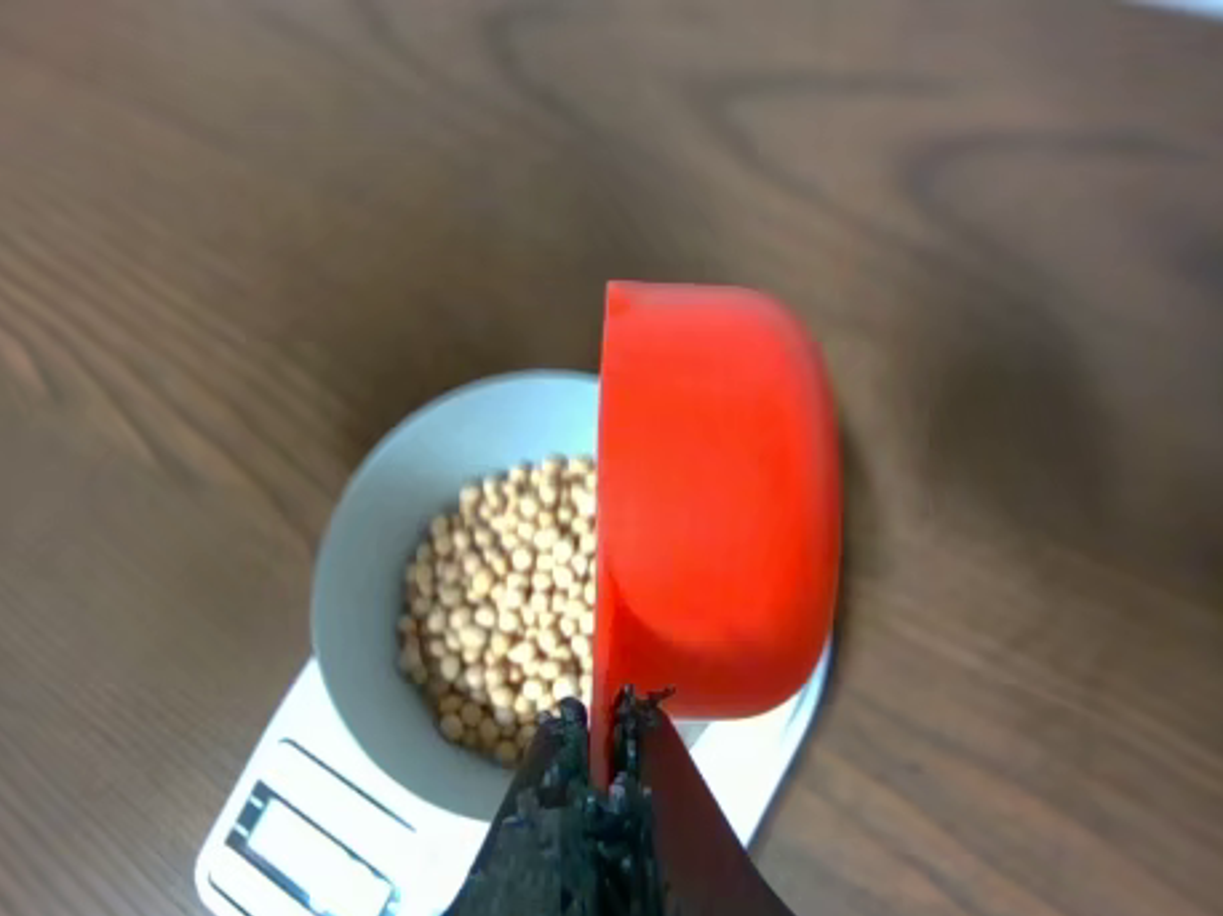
Between the scoop and the bowl, the one that comes first in depth is the scoop.
Relative to the camera, the white scale sits at a depth of 277 millimetres.
The length of the scoop is about 52 millimetres.
